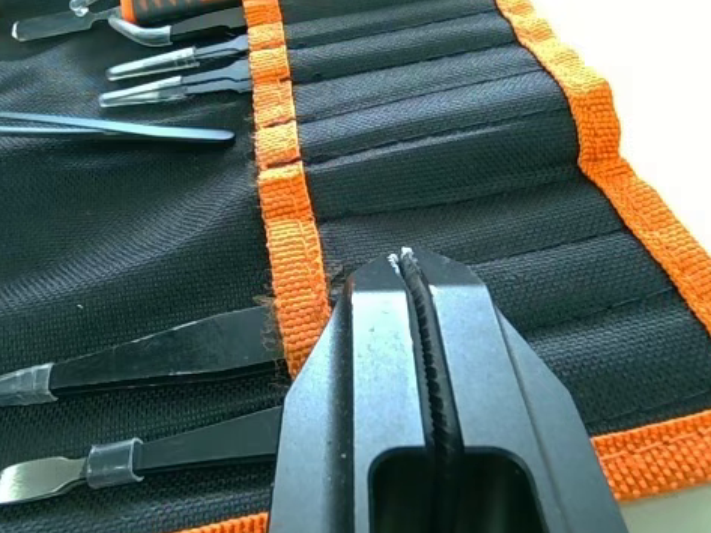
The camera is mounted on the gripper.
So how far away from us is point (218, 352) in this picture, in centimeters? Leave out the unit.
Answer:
10.4
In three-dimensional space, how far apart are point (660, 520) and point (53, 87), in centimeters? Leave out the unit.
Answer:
17.1
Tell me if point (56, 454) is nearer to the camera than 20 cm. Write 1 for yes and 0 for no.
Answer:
1
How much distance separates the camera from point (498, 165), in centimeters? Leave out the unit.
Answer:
11.9
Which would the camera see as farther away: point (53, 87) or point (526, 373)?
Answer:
point (53, 87)
